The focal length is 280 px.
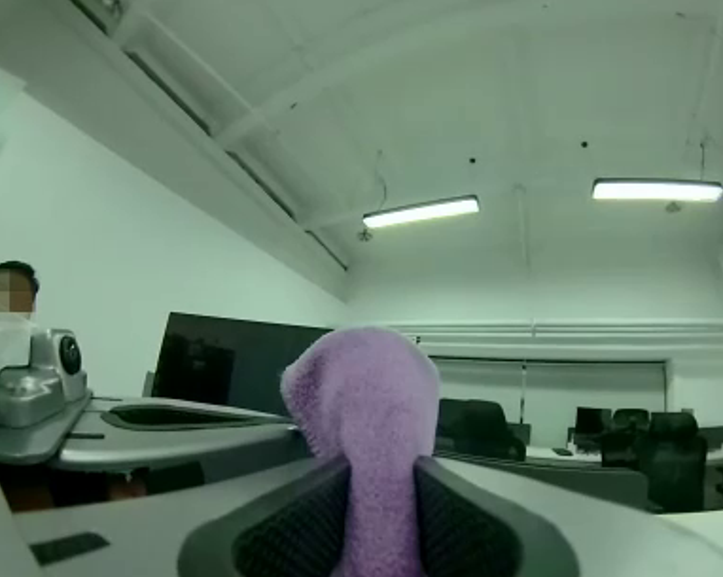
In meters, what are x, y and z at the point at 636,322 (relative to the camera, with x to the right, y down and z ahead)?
(2.780, 0.278, 2.153)

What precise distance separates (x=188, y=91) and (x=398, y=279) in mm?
3489

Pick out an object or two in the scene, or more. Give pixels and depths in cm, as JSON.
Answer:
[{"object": "purple terry cloth", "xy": [360, 400], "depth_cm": 10.3}]

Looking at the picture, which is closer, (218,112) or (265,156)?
(218,112)

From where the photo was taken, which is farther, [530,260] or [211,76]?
[530,260]

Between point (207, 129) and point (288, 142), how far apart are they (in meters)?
0.930

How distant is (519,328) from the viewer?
9.387 ft

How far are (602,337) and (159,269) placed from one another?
4544mm

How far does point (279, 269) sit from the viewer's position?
3569mm

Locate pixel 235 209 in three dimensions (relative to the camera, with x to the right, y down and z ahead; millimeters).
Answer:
(-1443, -926, 3141)

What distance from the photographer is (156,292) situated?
7.479 feet

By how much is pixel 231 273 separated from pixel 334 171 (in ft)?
5.355

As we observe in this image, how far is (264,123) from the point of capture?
2.616m

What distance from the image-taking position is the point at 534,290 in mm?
3044

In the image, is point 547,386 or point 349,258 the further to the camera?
point 349,258

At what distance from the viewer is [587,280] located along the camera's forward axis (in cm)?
271.9

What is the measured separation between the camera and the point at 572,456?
6.602 feet

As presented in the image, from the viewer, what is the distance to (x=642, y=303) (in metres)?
2.286
